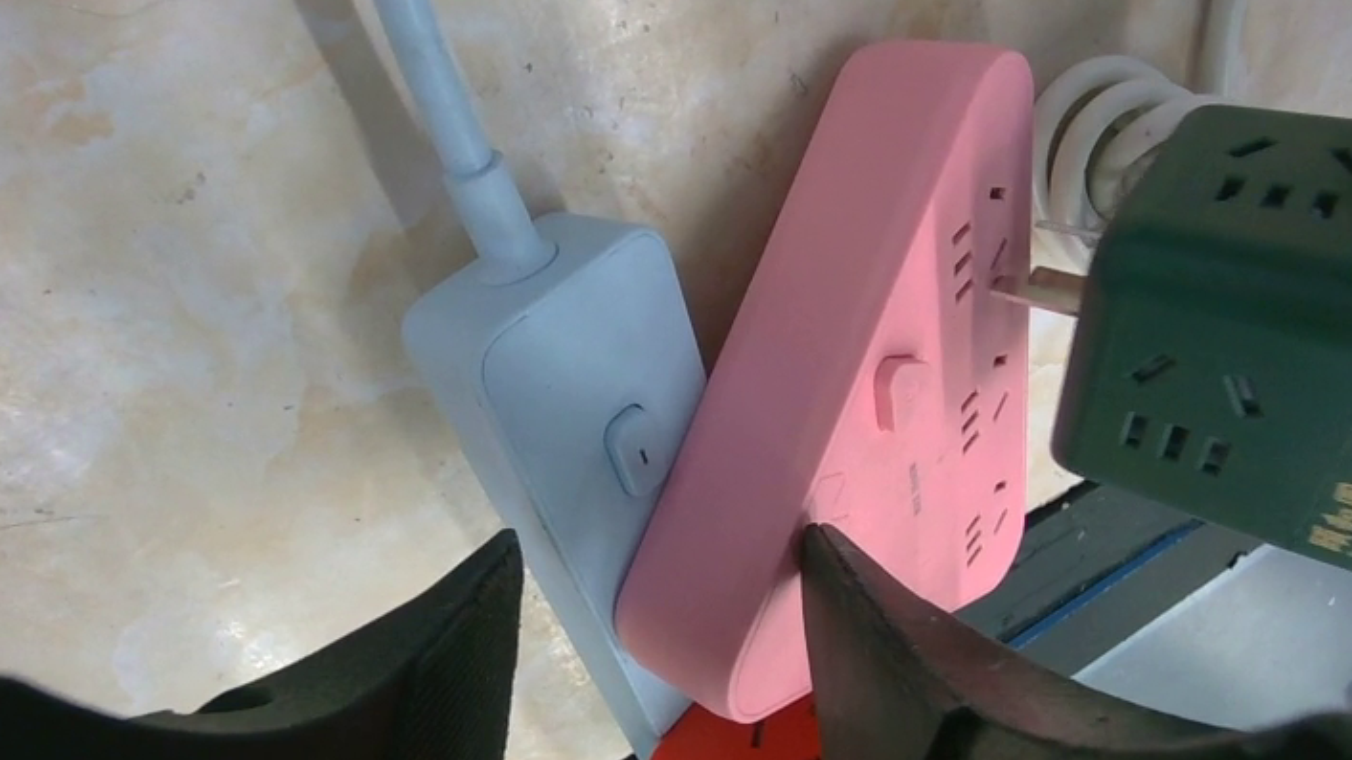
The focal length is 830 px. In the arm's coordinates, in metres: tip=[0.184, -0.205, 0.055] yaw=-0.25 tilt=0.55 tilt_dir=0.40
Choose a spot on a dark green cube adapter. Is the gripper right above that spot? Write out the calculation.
Dark green cube adapter: pixel (1264, 401)
Spot straight below the gripper: (638, 510)
Gap right in the picture ≈ 0.083 m
Gap up in the picture ≈ 0.032 m
Picture right, in the arm's axes = (cos(yaw), sin(yaw)) = (cos(-0.25), sin(-0.25)) = (0.969, -0.247)
Picture up, in the arm's axes = (-sin(yaw), cos(yaw)) = (0.247, 0.969)
Move = gap right × picture right + gap up × picture up = 0.083 × (0.969, -0.247) + 0.032 × (0.247, 0.969) = (0.088, 0.011) m
Goal = tip + move = (0.184, -0.205) + (0.088, 0.011) = (0.272, -0.194) m
Length of the move = √(0.088² + 0.011²) = 0.089 m
Lined up (within 0.02 m)? 0.089 ≥ 0.02, so no
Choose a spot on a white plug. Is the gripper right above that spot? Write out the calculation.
White plug: pixel (548, 337)
Spot straight below the gripper: (638, 510)
Gap right in the picture ≈ -0.015 m
Gap up in the picture ≈ 0.039 m
Picture right, in the arm's axes = (cos(yaw), sin(yaw)) = (cos(-0.25), sin(-0.25)) = (0.969, -0.247)
Picture up, in the arm's axes = (-sin(yaw), cos(yaw)) = (0.247, 0.969)
Move = gap right × picture right + gap up × picture up = -0.015 × (0.969, -0.247) + 0.039 × (0.247, 0.969) = (-0.005, 0.041) m
Goal = tip + move = (0.184, -0.205) + (-0.005, 0.041) = (0.179, -0.164) m
Length of the move = √((-0.005)² + 0.041²) = 0.041 m
Lined up (within 0.02 m)? 0.041 ≥ 0.02, so no
